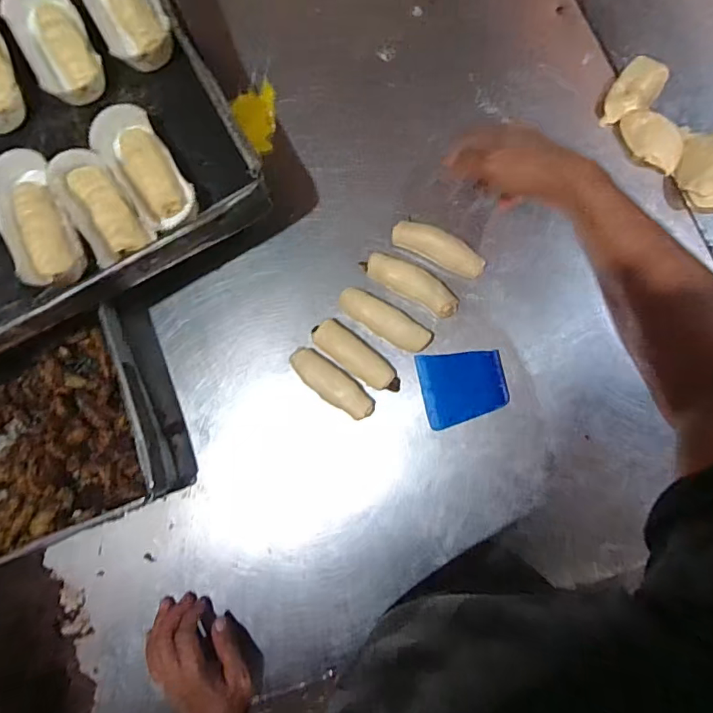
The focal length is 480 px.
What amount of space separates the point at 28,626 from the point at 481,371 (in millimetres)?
578

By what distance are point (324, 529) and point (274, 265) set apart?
0.31m

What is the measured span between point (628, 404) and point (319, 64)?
51.4 cm

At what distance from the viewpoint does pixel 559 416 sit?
50.6cm

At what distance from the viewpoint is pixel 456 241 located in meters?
0.52

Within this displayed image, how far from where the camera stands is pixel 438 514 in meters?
0.52

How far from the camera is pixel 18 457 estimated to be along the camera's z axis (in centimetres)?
55.2

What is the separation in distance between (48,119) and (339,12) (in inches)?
14.00

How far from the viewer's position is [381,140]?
22.09 inches

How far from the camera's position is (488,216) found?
523mm

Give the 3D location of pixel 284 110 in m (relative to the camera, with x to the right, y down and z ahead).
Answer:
(-0.085, -0.289, 0.567)

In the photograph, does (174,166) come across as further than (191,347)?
No

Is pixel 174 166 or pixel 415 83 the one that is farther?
pixel 415 83

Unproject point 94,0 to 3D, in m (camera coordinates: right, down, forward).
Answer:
(-0.287, -0.390, 0.528)

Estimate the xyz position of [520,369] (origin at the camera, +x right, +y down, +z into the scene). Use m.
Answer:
(0.174, 0.014, 0.512)

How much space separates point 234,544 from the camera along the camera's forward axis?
541mm

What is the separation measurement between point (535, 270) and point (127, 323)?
467 mm

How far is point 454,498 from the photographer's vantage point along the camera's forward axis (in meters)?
0.51

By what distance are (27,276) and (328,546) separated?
0.42m

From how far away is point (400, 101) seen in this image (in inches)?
22.00
